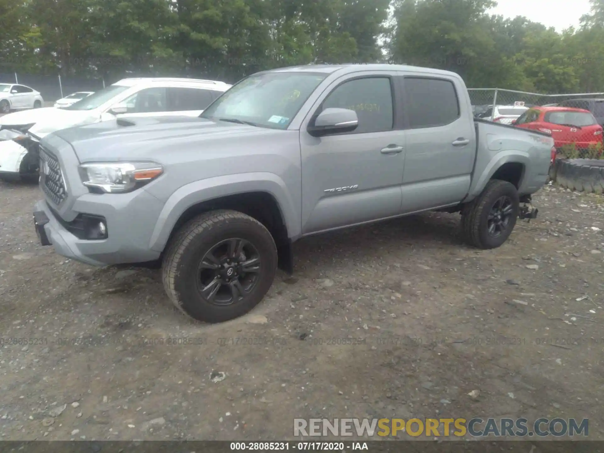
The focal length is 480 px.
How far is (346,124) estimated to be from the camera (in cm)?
352

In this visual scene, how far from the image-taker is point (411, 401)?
2.82m

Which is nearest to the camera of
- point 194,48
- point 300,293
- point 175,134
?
point 175,134

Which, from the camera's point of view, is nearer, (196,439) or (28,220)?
(196,439)

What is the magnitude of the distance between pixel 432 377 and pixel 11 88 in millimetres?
26340

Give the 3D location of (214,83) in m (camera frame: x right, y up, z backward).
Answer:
(-1.55, 2.54, -8.56)

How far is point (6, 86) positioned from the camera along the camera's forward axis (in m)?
23.7

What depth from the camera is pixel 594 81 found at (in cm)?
3562

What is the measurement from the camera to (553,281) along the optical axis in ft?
14.9

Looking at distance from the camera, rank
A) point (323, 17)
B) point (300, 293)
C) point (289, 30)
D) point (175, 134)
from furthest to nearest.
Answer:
point (323, 17)
point (289, 30)
point (300, 293)
point (175, 134)

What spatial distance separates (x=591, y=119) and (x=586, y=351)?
32.0 ft

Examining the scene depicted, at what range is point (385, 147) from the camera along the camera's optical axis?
4.08 metres

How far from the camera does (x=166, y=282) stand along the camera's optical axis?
324cm

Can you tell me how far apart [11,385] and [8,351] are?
409 mm

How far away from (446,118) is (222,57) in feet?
60.2

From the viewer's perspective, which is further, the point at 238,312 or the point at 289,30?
the point at 289,30

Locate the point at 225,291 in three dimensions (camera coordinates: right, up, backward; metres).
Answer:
(-0.56, -0.48, -3.55)

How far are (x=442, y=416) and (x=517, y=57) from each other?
134ft

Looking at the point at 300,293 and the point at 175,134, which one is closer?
the point at 175,134

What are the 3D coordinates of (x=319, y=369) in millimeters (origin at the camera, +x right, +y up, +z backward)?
(112, -913, -3086)

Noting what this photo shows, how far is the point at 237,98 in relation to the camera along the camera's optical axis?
4.41 meters

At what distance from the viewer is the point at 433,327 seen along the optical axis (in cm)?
364

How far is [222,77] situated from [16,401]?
2054 centimetres
